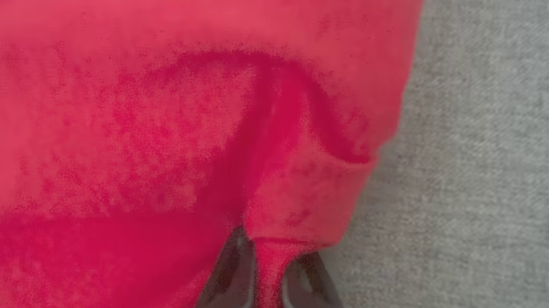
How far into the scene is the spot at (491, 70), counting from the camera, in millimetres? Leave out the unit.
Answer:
103
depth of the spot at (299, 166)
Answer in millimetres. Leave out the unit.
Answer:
91
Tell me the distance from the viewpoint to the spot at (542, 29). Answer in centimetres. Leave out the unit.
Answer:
10.4
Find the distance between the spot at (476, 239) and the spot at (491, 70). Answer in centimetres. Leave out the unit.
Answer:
3.9
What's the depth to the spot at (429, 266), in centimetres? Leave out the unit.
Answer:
9.2
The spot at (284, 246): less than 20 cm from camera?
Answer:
yes
